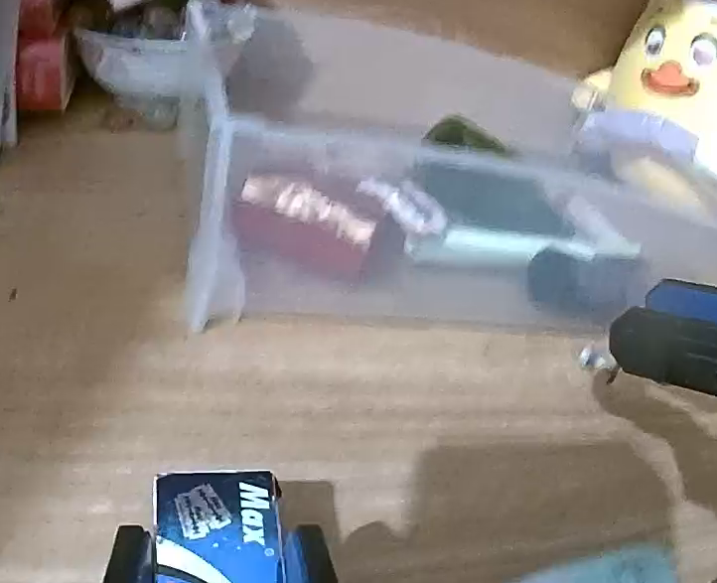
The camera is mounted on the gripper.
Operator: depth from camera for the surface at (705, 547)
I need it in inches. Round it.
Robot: Its depth is about 8 in.
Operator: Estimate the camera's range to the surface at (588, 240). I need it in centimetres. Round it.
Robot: Around 23 cm.
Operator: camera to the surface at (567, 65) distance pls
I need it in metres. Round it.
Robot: Approximately 0.47 m.
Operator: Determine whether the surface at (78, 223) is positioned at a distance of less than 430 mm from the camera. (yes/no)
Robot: Yes
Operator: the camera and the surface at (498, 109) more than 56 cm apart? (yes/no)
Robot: No
